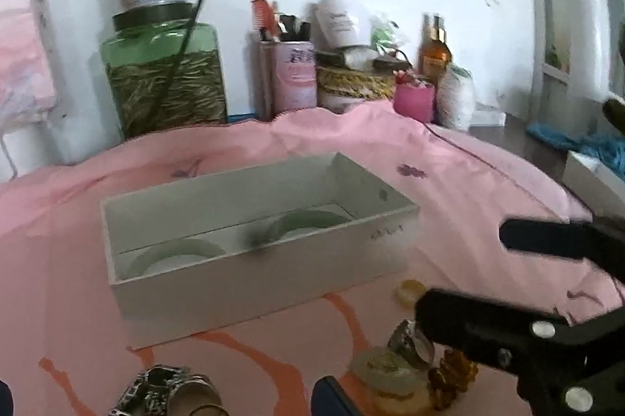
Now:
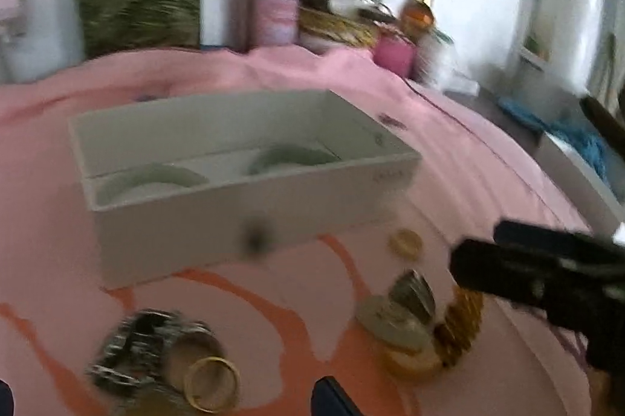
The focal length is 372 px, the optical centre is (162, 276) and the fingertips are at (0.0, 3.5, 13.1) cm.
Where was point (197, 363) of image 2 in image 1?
[196, 409]
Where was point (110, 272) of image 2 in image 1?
[134, 334]
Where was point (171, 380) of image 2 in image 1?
out of view
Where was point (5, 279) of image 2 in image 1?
[46, 338]
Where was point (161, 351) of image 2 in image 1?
[167, 399]
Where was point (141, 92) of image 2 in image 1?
[174, 168]
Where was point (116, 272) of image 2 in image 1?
[140, 334]
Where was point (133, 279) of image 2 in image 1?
[155, 340]
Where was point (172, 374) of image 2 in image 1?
out of view
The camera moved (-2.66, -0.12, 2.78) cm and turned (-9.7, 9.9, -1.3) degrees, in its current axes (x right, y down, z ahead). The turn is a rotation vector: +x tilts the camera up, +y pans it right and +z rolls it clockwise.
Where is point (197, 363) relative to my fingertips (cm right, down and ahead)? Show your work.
Same point in image 1: (196, 409)
Lens distortion: small
With the camera's turn undone = (196, 409) rotated by (9.7, -9.9, 1.3) degrees = (129, 341)
Disparity in x = 129 − 197 = -68 px
Pixels from centre = 129 − 162 = -33 px
Depth = (focal length × move right − pixels from centre × move ahead) / disparity = (372 × (-2.66) − (-33) × 2.78) / (-68) = (-989.52 − (-91.74)) / (-68) = -897.78 / (-68) = 13.2 cm
Right of the camera = (x − centre x) × depth / focal length = (197 − 162) × 13.2 / 372 = 1.2 cm
Down from the camera = (y − centre y) × depth / focal length = (363 − 276) × 13.2 / 372 = 3.1 cm
Offset = (right, down, depth) − fingertips = (1.2, 3.1, 13.2) − (0.0, 3.5, 13.1) = (1.2, -0.4, 0.1) cm
Is that point where the fingertips would close? yes
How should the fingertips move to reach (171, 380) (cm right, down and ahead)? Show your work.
Same point in image 1: out of view, so can't triangulate
Estimated depth ≈ 13.3 cm
Right of the camera = (x − centre x) × depth / focal length = (171 − 162) × 13.3 / 372 = 0.3 cm
Down from the camera = (y − centre y) × depth / focal length = (380 − 276) × 13.3 / 372 = 3.7 cm
Offset = (right, down, depth) − fingertips = (0.3, 3.7, 13.3) − (0.0, 3.5, 13.1) = (0.3, 0.2, 0.2) cm
Is that point where the fingertips would close? yes
